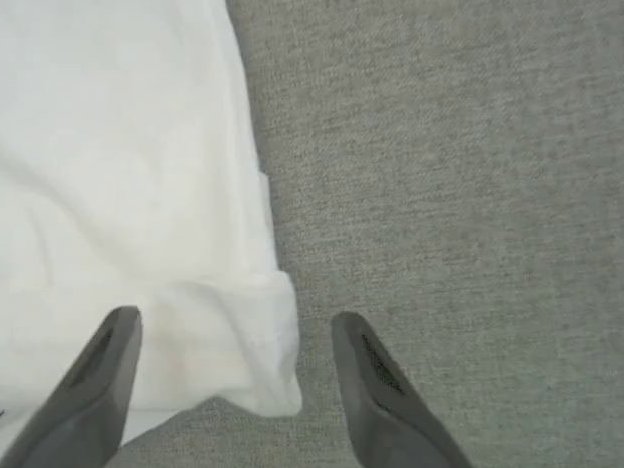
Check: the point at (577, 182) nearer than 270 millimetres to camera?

Yes.

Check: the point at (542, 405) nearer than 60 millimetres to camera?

No.

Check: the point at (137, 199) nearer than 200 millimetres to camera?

Yes.

